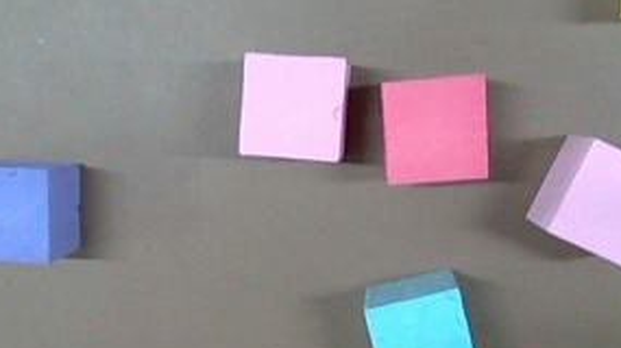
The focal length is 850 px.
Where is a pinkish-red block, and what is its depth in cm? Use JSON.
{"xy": [434, 116], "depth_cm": 49.4}
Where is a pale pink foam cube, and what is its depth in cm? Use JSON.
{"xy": [293, 94], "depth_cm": 49.4}
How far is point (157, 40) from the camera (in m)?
0.554
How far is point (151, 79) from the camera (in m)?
0.560
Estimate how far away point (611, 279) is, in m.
0.564
